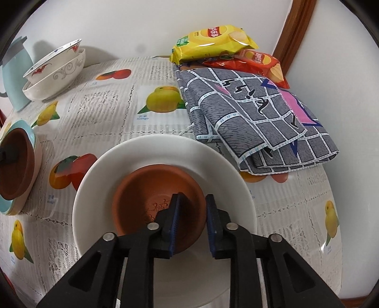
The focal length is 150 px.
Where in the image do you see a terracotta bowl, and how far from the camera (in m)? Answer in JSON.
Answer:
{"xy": [156, 204], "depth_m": 0.118}

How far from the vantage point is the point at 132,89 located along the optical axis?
22.1 centimetres

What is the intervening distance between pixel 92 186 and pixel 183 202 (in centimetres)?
6.9

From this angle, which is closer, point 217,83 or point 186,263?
point 186,263

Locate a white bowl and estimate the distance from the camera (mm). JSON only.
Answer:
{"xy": [164, 152], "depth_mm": 110}

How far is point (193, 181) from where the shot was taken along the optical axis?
0.110m

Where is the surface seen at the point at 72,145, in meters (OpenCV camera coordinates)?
(-0.166, -0.023, 0.151)

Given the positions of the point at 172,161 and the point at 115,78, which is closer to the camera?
the point at 172,161

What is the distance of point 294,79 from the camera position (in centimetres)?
34.3

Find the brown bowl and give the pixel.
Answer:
(14, 164)

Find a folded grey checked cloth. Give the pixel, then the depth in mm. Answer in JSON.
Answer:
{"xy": [256, 114], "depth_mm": 183}

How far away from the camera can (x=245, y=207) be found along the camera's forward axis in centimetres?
9.2

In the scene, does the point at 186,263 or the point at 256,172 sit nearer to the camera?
the point at 186,263

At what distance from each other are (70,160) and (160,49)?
37.2 cm

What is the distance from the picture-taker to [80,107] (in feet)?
0.607

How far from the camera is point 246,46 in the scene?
20.4cm

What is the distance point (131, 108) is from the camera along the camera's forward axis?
19.6cm

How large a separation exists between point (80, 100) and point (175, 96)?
0.599 ft

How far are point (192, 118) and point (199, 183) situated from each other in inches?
3.62

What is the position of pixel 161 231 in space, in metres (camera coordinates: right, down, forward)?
(-0.017, 0.039, 0.074)

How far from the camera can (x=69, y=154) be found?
144 millimetres
